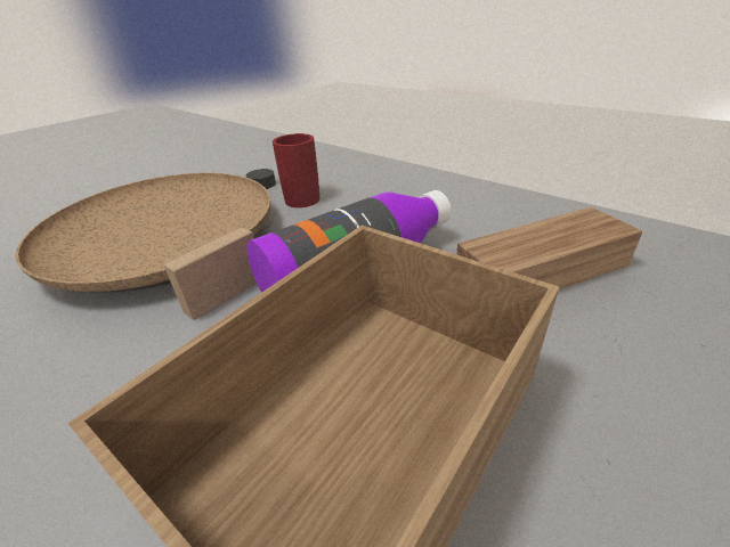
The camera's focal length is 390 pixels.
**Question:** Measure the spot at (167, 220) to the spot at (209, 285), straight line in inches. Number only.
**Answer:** 7

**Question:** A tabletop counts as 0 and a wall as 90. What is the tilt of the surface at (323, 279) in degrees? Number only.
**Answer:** 90

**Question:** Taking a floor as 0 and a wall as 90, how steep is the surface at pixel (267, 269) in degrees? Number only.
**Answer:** 89

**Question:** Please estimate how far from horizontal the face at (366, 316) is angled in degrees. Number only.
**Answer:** 0

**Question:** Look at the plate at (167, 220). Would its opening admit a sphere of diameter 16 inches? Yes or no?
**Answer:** no

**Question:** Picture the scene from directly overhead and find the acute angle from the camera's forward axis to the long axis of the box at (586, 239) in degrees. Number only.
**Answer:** 70

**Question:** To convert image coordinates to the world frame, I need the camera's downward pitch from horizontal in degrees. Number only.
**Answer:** 35

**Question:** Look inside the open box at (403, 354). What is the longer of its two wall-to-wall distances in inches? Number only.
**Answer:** 7

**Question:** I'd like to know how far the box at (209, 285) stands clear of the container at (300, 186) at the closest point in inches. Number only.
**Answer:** 5

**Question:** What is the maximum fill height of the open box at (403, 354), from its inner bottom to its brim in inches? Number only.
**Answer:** 2

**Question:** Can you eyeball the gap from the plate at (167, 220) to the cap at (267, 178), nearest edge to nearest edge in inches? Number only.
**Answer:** 1

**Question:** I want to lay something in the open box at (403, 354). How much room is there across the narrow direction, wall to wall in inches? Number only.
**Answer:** 4

